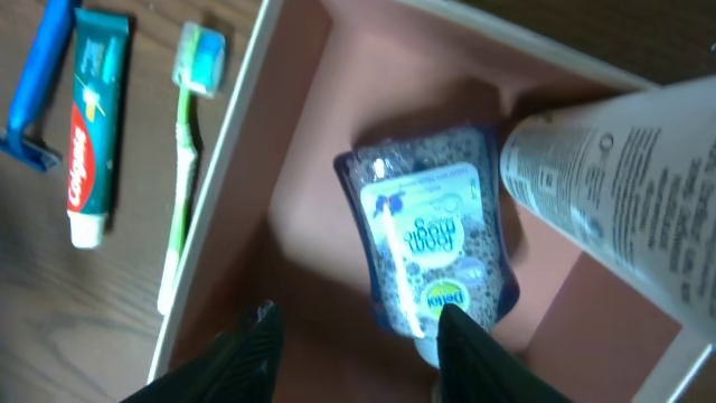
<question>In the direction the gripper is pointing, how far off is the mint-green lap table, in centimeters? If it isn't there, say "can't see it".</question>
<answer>can't see it</answer>
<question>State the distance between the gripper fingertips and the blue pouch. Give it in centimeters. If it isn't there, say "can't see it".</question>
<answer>8.9</answer>
